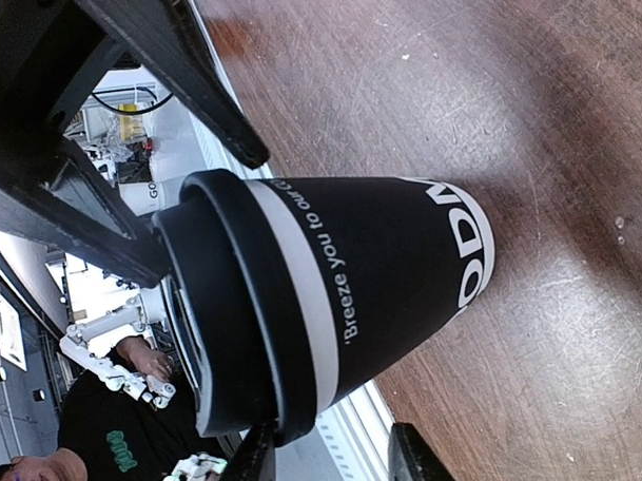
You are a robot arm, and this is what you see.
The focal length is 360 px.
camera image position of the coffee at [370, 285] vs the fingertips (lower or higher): Higher
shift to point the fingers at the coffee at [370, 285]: Right by 1 cm / up by 4 cm
